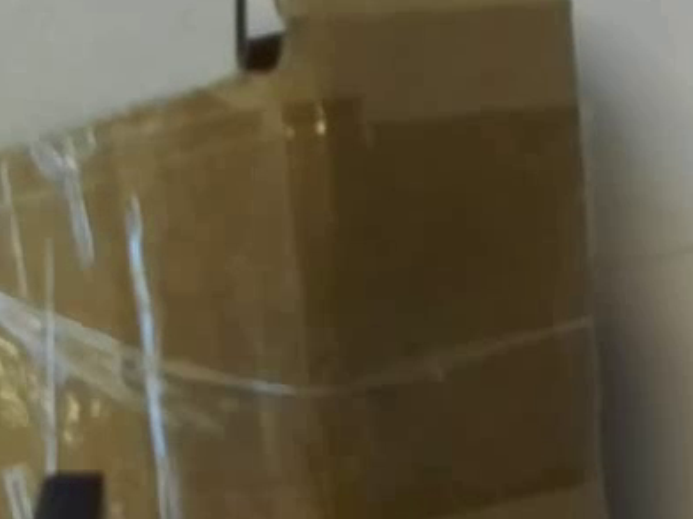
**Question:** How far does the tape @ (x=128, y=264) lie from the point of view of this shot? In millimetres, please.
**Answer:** Roughly 179 millimetres.

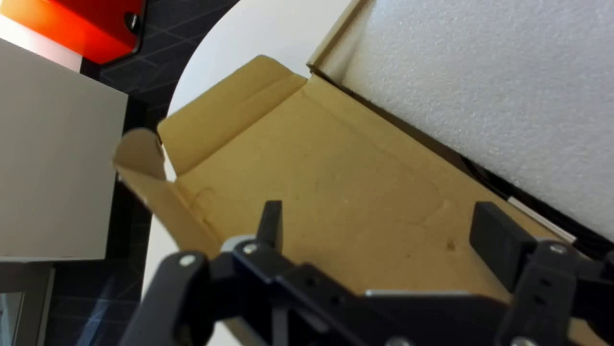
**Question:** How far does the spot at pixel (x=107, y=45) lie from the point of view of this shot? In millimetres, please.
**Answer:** Roughly 1761 millimetres.

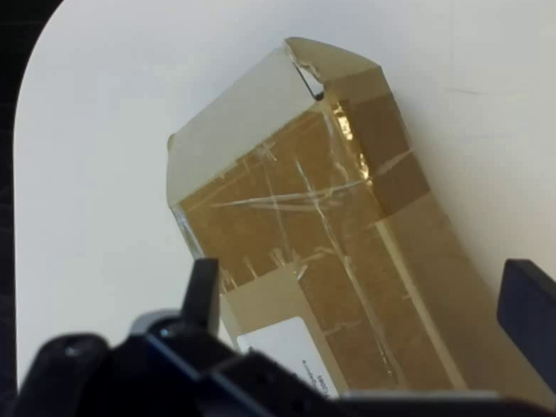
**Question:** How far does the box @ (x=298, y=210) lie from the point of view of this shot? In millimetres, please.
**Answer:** Roughly 229 millimetres.

